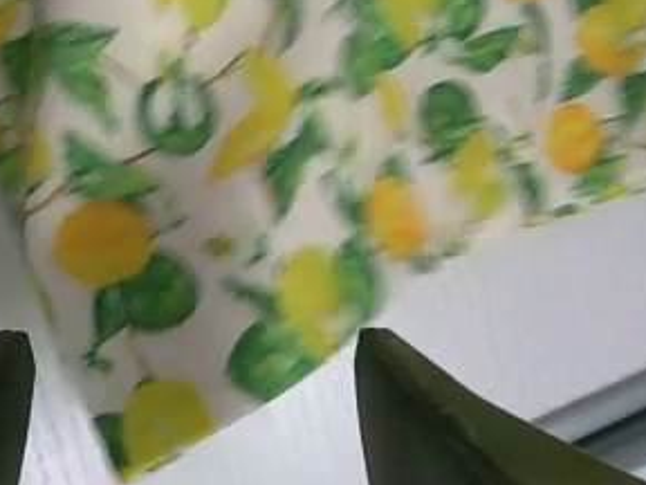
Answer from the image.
Can you tell how far the point at column 111, row 394 is from the camera?
A. 209 mm
B. 149 mm
Answer: A
Camera-to-point at column 207, row 239 range?
A. 221 mm
B. 110 mm
C. 55 mm
D. 28 mm
Answer: A
Tell me the distance from the viewpoint to the point at column 173, row 108.
A. 391 mm
B. 216 mm
Answer: B
How distant is the point at column 140, row 414 from the point at column 111, row 394? I need it in millimetres.
Answer: 9 mm
